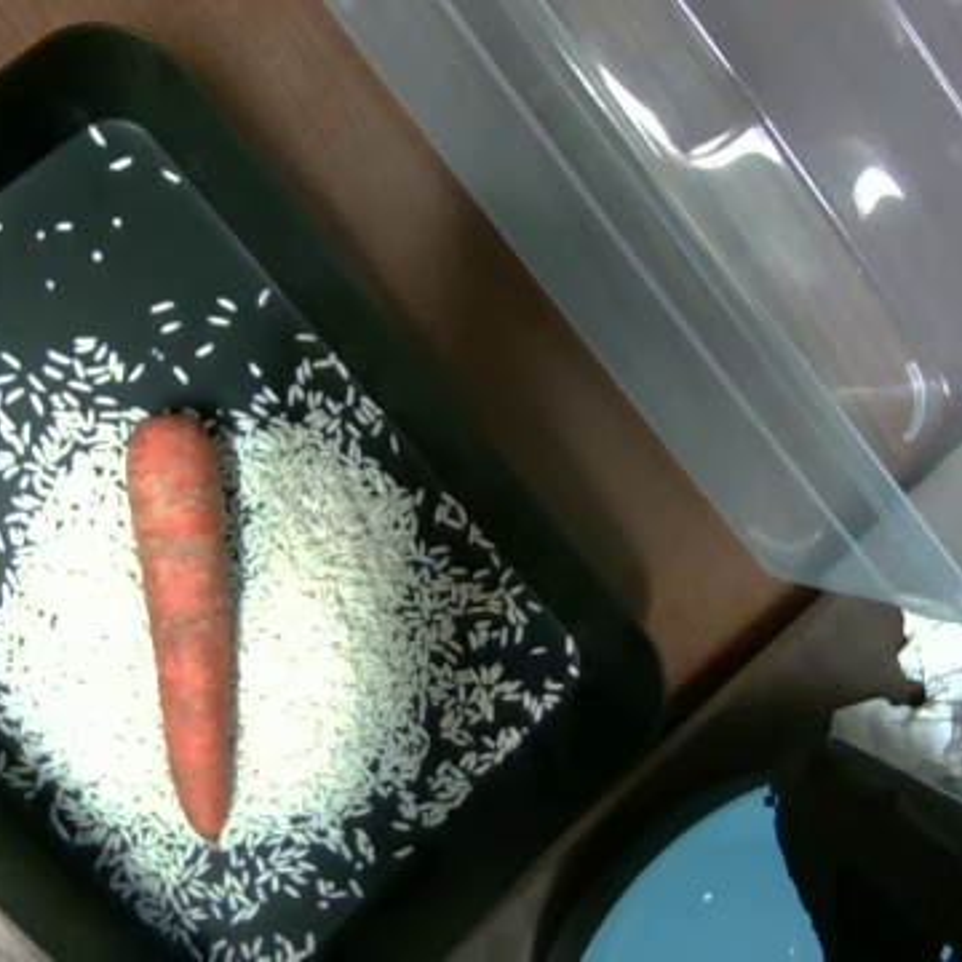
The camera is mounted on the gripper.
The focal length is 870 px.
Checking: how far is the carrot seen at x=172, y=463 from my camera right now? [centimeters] 25.3 centimeters
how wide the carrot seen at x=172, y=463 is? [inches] 0.9 inches
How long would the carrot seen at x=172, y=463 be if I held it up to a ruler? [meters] 0.128 meters
